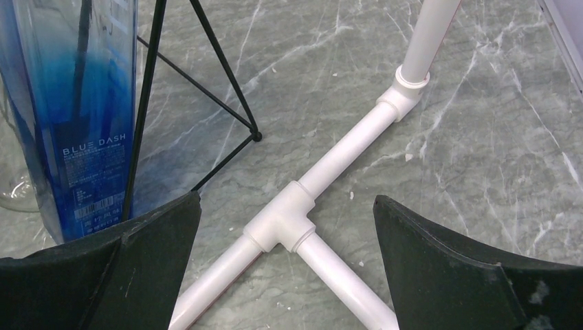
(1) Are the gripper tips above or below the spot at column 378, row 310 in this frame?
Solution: The gripper tips appear above the spot at column 378, row 310 in the frame.
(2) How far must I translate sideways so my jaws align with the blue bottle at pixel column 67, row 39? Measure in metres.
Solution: Just about 0.129 metres left.
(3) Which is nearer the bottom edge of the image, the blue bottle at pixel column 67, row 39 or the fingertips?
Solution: The fingertips are nearer the bottom of the image than the blue bottle at pixel column 67, row 39.
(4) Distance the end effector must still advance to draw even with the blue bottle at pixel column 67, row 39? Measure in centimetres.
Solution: Around 8.4 centimetres forward.
